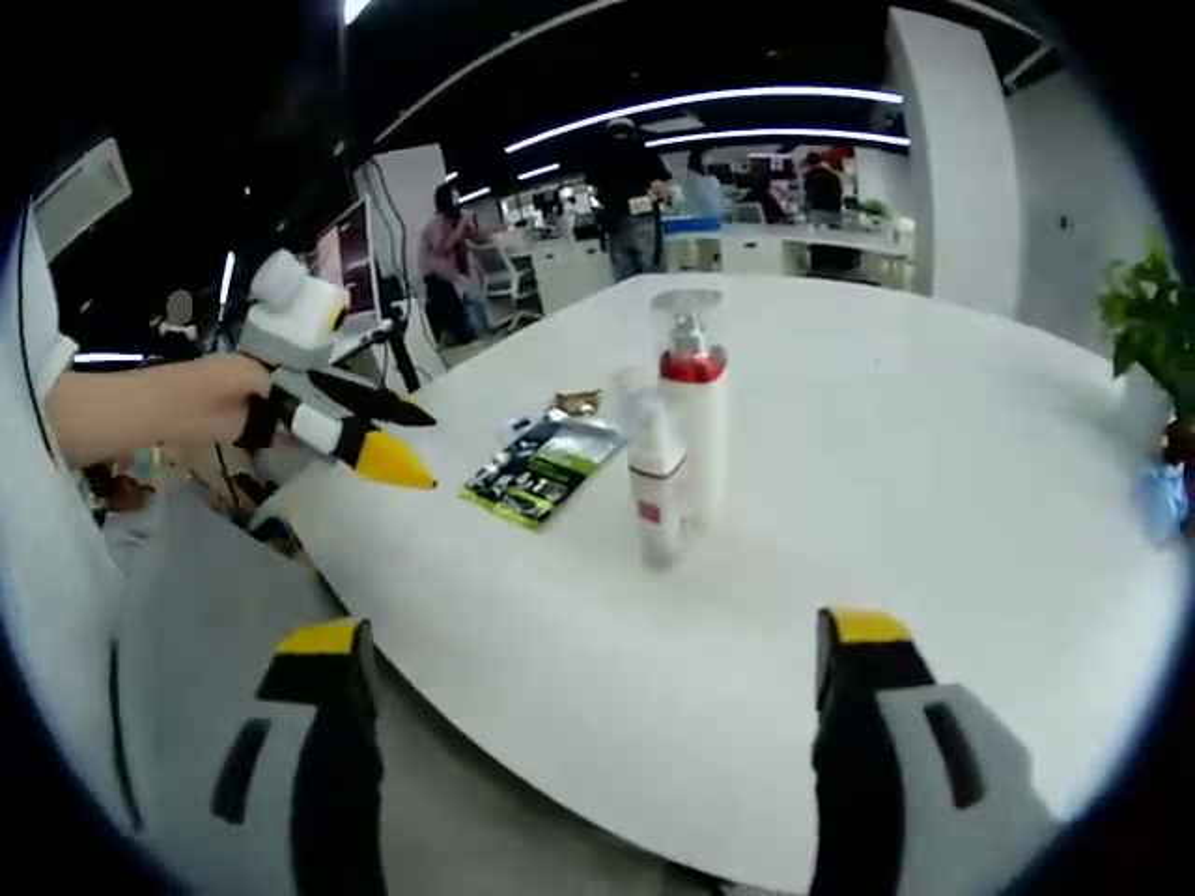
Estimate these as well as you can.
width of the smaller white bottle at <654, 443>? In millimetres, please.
Just about 29 millimetres.
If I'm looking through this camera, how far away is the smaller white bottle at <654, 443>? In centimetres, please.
21 centimetres, roughly.
